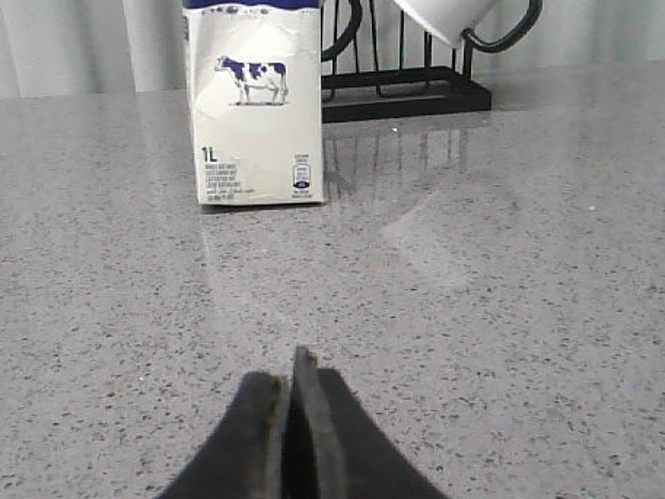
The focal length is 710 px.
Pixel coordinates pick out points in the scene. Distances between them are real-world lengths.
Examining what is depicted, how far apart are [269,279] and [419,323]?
0.264 ft

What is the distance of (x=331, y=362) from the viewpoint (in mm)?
275

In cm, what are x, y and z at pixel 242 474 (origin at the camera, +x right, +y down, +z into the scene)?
(-1.0, 2.6, 8.2)

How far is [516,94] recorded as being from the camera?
661mm

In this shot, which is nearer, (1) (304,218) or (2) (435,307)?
(2) (435,307)

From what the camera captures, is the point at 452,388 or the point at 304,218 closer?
the point at 452,388

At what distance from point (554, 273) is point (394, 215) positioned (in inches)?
4.11

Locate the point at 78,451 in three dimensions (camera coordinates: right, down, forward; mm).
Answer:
(-84, 66, 231)

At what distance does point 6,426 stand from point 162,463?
63 millimetres

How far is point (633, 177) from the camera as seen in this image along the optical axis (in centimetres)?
44.8

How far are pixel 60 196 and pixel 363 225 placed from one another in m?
0.208

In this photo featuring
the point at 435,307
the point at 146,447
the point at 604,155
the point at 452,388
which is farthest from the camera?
the point at 604,155

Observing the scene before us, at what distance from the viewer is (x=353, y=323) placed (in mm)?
301

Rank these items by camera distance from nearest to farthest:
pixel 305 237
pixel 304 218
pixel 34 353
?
pixel 34 353
pixel 305 237
pixel 304 218

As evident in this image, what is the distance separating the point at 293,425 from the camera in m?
0.107

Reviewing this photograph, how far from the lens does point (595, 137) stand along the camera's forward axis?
0.527m

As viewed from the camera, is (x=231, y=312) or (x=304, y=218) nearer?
(x=231, y=312)

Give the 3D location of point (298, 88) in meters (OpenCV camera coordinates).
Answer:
(-0.019, -0.088, 0.392)

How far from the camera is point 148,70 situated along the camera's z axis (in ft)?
2.444

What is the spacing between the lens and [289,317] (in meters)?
0.307

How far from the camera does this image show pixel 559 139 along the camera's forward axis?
528 mm

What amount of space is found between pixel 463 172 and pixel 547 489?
286 millimetres

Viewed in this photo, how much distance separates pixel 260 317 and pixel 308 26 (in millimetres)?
164
